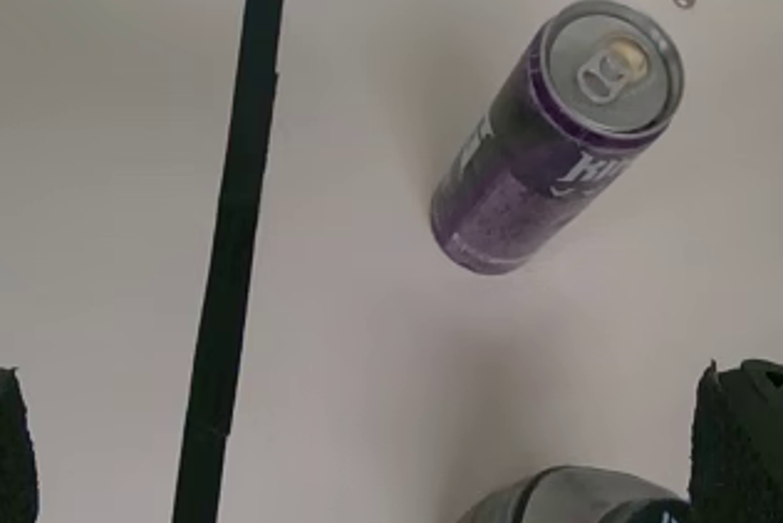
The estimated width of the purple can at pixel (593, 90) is 52 millimetres.
